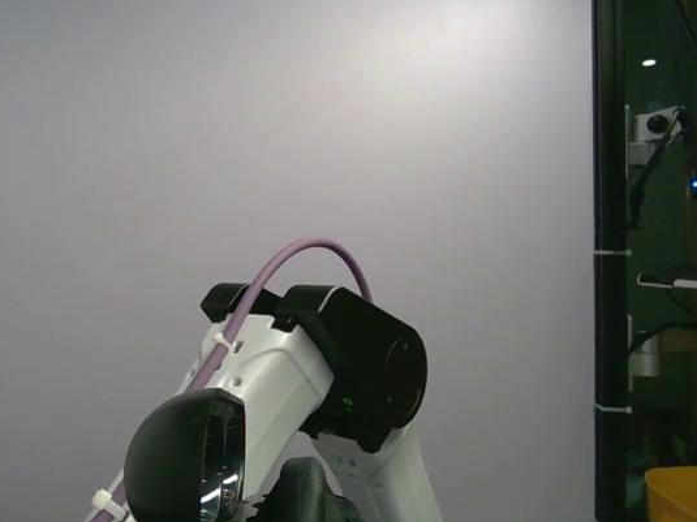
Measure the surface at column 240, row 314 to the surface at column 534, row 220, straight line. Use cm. 57.7
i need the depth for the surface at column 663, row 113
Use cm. 74.6
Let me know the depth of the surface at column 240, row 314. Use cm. 30.2
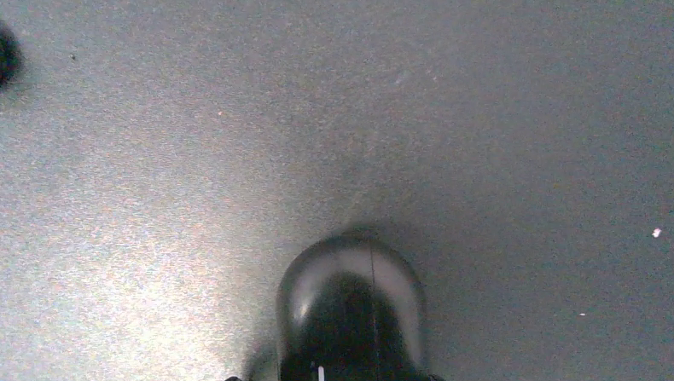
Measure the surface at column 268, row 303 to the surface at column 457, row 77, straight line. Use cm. 8.7
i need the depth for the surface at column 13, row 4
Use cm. 10.9
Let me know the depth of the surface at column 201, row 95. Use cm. 10.9
